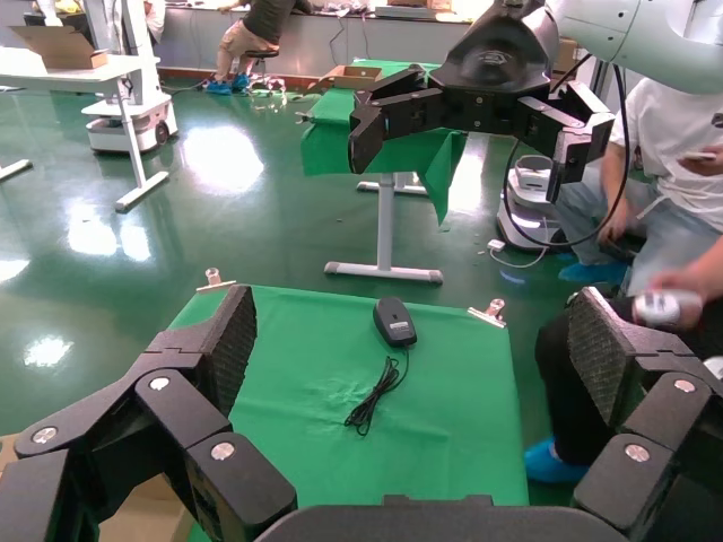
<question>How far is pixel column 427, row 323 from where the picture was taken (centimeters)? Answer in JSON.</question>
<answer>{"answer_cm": 85.0}</answer>
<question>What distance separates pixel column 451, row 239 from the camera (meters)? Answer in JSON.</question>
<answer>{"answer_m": 2.628}</answer>
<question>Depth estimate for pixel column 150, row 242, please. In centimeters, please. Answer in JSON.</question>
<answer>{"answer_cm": 272.5}</answer>
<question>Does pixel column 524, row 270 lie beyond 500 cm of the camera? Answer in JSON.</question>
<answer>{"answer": false}</answer>
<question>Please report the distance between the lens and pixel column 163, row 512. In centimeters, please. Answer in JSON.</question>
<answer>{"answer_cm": 56.5}</answer>
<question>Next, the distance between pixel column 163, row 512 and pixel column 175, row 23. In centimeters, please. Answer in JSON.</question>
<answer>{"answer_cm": 542.5}</answer>
